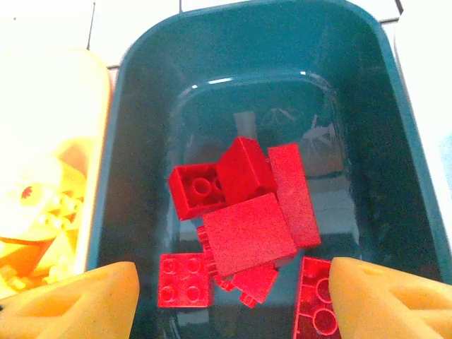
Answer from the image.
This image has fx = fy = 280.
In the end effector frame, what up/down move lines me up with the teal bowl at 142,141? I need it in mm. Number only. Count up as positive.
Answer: +5
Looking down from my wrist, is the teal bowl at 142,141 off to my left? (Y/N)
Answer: Y.
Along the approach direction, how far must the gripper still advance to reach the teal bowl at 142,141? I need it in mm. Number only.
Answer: 114
